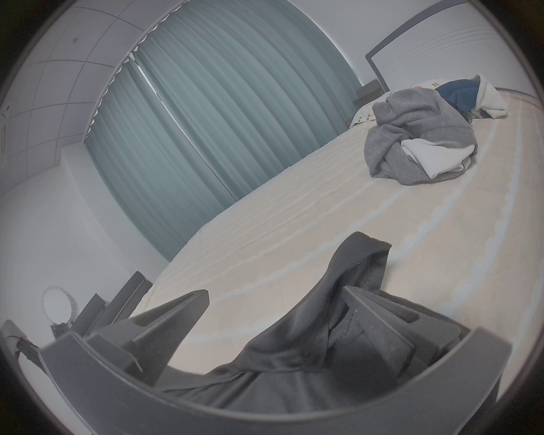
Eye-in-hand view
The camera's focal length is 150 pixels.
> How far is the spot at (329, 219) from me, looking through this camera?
Close to 0.254 m.
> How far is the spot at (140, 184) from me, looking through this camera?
Close to 1.418 m.
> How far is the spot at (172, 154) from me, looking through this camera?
Close to 1.309 m.
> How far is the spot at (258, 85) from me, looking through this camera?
Close to 1.036 m.
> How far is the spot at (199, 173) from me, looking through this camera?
Close to 1.396 m.
